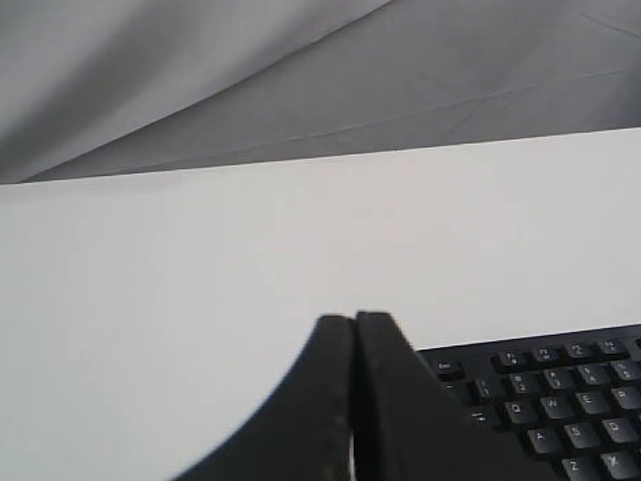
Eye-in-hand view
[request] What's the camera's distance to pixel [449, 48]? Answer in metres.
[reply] About 0.990 metres.
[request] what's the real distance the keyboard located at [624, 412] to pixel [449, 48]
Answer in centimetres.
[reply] Around 76.0 centimetres, point to point.
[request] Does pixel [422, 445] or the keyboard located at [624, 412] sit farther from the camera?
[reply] Looks like the keyboard located at [624, 412].
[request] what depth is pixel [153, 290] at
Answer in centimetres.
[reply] Estimated at 48.1 centimetres.
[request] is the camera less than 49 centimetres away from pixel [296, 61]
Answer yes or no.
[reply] No.
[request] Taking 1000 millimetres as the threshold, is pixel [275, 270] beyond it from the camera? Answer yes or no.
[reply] No.
